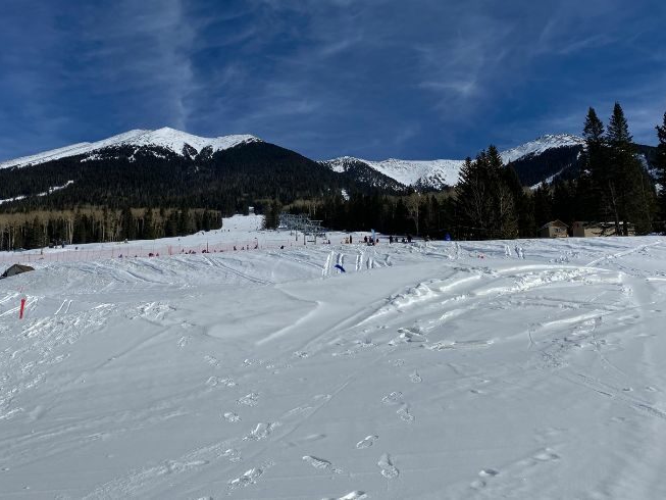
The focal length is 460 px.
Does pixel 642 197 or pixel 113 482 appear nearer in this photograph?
pixel 113 482

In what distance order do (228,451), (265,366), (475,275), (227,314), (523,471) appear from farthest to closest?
(475,275) > (227,314) > (265,366) > (228,451) > (523,471)

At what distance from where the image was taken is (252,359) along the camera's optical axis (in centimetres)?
964

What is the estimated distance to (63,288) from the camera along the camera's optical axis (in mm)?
28764

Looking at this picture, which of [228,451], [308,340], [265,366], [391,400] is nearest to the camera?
[228,451]

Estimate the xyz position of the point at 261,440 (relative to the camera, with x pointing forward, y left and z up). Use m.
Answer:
(5.62, 0.89, -2.35)

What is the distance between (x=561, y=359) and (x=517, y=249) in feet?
75.0

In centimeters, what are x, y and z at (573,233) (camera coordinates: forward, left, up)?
(6280, -3111, 217)

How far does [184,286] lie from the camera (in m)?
26.8

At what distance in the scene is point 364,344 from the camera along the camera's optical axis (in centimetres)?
1022

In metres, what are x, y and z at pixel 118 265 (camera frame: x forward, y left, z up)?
(34.24, 16.60, -1.24)

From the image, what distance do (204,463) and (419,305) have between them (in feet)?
29.8

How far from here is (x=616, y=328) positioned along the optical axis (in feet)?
33.8

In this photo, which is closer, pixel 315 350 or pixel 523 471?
pixel 523 471

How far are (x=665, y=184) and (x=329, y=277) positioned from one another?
4192 centimetres

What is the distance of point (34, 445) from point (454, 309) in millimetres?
10101

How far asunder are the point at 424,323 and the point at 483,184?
40124mm

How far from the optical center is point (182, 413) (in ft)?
22.5

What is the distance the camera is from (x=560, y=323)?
36.0ft

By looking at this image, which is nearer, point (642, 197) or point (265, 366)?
point (265, 366)

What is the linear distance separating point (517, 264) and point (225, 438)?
14382 millimetres

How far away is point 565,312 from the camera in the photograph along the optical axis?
12.0 metres

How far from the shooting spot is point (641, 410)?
19.3ft
